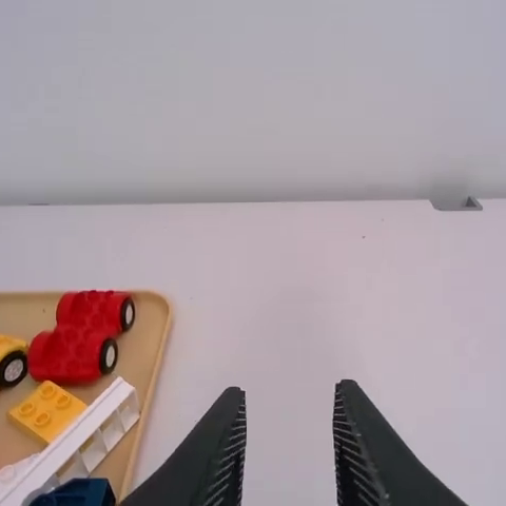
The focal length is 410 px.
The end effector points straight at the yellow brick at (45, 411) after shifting 170 millimetres to the left and 149 millimetres down.
